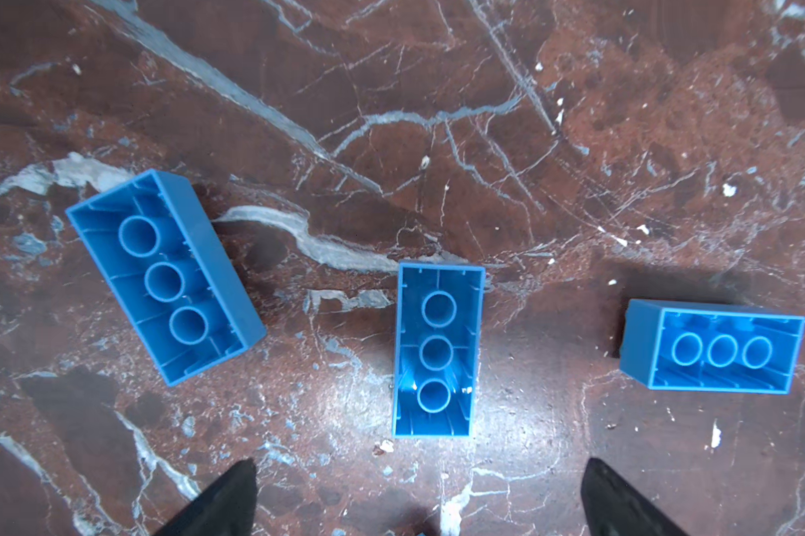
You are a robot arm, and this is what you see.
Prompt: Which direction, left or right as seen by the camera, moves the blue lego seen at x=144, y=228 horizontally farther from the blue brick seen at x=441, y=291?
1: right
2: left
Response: 2

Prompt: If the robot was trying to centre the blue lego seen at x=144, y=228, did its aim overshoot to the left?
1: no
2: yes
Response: 1

